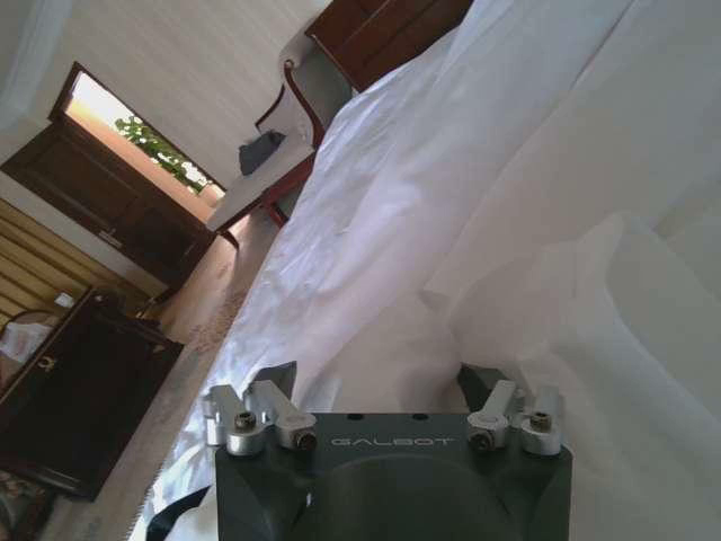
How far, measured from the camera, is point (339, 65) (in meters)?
2.840

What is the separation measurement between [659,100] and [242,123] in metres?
3.953

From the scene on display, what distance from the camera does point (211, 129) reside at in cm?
396.4

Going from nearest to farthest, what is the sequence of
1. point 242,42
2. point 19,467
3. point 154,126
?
point 19,467
point 242,42
point 154,126

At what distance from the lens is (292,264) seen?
0.981 metres

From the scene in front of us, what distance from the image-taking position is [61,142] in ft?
13.923

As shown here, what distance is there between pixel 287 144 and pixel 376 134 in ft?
8.150

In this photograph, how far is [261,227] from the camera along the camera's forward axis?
12.728ft

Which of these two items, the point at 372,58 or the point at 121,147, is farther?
the point at 121,147

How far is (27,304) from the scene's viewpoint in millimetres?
4075

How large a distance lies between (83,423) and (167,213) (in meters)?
2.509

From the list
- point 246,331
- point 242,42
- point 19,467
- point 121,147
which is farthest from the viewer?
point 121,147

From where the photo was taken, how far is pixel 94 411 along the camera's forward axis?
9.529 ft

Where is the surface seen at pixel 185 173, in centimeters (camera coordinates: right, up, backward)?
(-199.1, 117.3, -516.6)

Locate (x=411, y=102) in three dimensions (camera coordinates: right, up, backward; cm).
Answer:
(13.8, 41.8, -107.6)

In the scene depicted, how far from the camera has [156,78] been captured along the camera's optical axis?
3711mm

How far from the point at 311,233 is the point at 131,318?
110.57 inches

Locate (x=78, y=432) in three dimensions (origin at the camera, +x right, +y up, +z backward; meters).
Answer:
(-1.783, -1.027, -2.821)

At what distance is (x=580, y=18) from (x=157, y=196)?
491.2cm

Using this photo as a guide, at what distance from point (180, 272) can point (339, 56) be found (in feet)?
9.742

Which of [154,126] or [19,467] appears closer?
[19,467]

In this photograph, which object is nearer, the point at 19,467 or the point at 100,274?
the point at 19,467

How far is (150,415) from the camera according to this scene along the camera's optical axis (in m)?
2.920
